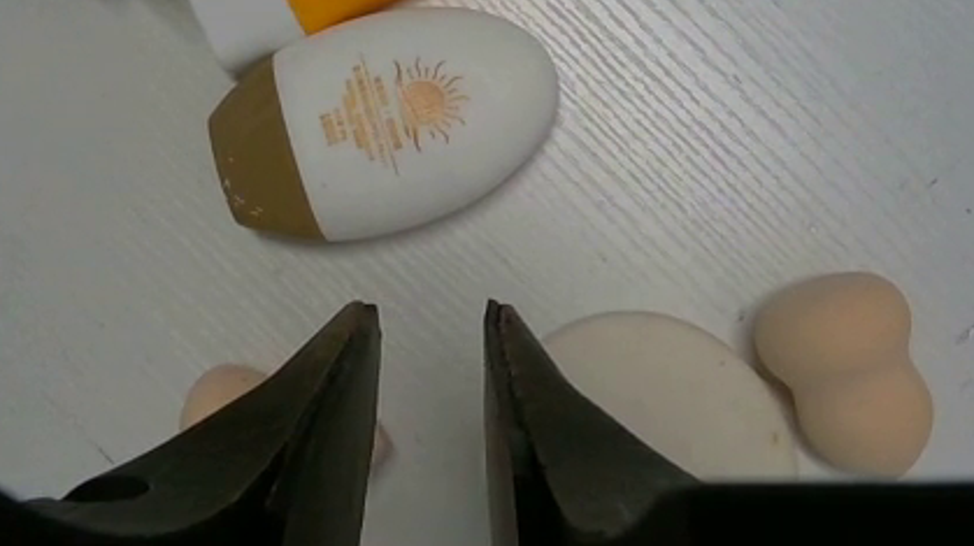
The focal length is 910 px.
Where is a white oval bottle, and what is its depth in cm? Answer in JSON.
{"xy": [387, 119], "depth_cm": 25.0}
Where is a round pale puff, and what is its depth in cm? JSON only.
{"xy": [677, 386], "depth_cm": 25.9}
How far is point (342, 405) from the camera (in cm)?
11.8
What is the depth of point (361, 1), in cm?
26.2
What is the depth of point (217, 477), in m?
0.079
